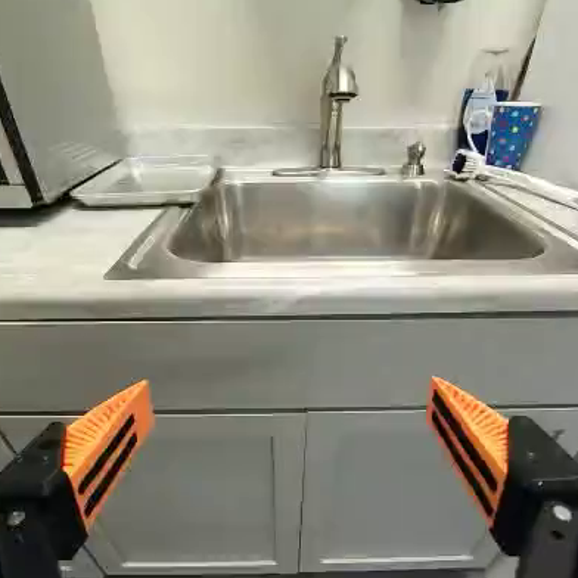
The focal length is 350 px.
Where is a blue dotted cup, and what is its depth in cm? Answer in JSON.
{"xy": [513, 118], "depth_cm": 69.0}
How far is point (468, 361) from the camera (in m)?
0.449
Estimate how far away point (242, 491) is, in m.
0.614
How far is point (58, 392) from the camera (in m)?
0.465
